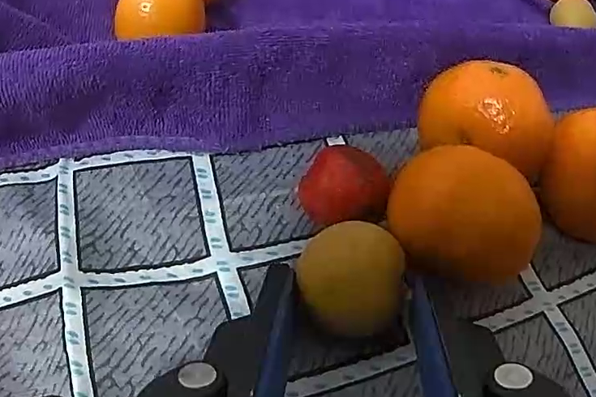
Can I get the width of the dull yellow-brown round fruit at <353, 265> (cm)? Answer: Somewhere near 2.4 cm.
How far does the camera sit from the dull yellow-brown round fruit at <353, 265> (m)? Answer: Close to 0.110 m.
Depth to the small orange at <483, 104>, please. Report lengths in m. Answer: Its depth is about 0.137 m.
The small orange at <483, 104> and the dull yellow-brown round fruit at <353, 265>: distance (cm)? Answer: Around 6.0 cm.
